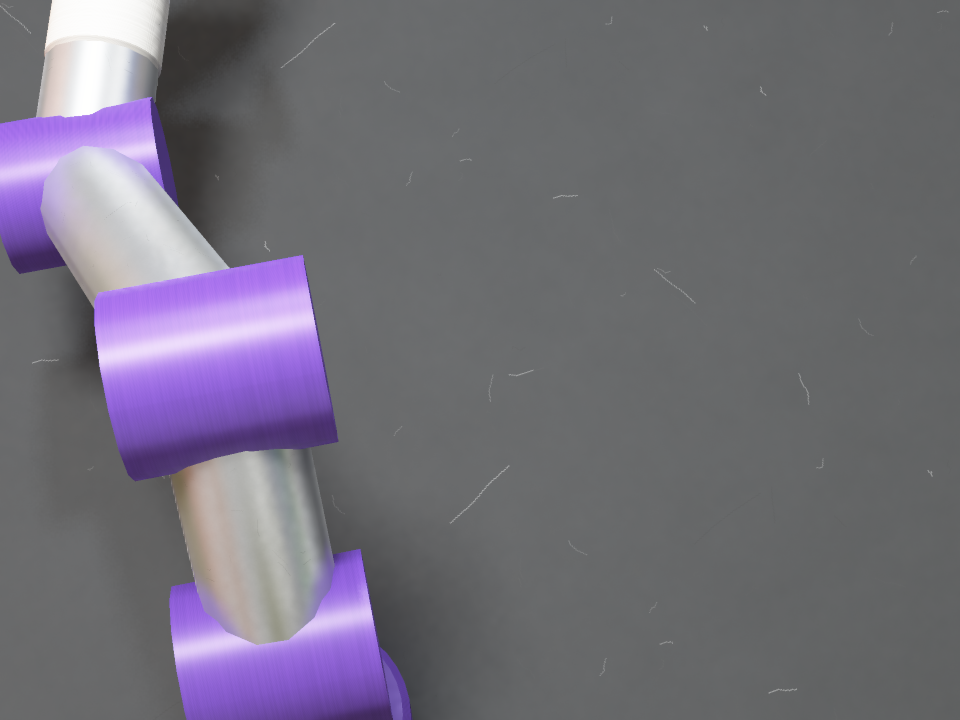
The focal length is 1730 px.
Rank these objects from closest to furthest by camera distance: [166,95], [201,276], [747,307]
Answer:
1. [201,276]
2. [747,307]
3. [166,95]

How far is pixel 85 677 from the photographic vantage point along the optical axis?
37.01 inches

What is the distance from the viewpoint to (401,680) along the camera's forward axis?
905 millimetres

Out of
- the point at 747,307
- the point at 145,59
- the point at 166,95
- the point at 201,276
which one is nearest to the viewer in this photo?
the point at 201,276

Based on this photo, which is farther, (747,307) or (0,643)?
(747,307)

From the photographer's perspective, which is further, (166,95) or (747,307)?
(166,95)

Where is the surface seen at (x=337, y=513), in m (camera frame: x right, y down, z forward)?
(-0.080, 0.087, 0.979)

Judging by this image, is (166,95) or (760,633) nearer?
(760,633)

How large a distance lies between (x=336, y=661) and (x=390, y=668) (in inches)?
6.29

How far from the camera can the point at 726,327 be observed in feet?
3.369

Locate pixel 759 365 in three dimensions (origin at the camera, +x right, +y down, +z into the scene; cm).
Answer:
(16.4, 0.3, 101.6)

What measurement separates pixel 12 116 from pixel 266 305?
46.8cm

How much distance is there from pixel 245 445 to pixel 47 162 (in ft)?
0.841

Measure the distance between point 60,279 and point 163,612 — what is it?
0.728 feet

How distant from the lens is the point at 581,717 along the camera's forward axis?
92.8 centimetres

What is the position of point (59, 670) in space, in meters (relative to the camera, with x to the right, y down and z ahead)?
(-0.228, 0.169, 0.942)

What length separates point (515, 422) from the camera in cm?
100.2

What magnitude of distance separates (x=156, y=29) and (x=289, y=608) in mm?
361

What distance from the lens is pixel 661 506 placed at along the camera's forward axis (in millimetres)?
979

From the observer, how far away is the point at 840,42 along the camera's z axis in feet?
3.651

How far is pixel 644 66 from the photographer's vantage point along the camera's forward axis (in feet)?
3.630

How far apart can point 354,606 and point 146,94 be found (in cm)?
33.0

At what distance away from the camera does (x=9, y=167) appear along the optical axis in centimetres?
88.5
